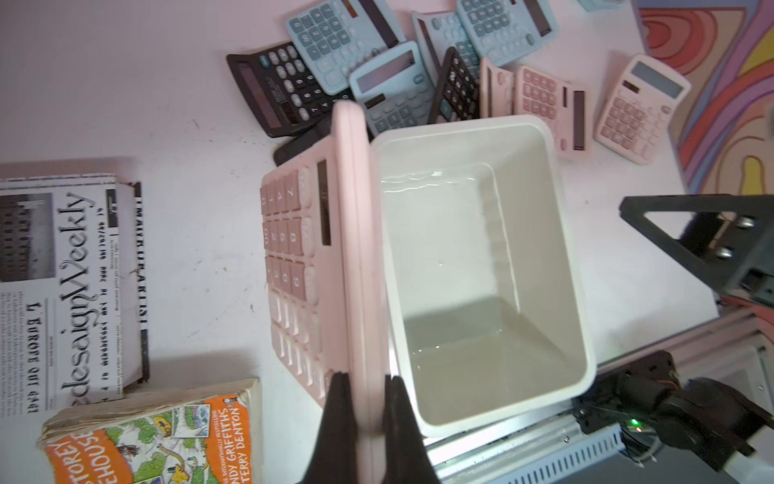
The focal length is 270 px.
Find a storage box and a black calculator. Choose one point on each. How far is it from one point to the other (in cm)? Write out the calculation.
Storage box: at (493, 345), depth: about 40.4 cm
Black calculator: at (286, 98), depth: about 38.5 cm
Offset in the image plane: about 45.2 cm
Depth offset = 40.4 - 38.5 = 1.9 cm
Total distance = sqrt(offset in the image plane^2 + depth offset^2) = sqrt(45.2^2 + 1.9^2) = 45.2 cm
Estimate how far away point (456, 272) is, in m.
0.423
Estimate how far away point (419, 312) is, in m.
0.411
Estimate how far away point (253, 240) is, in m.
0.387
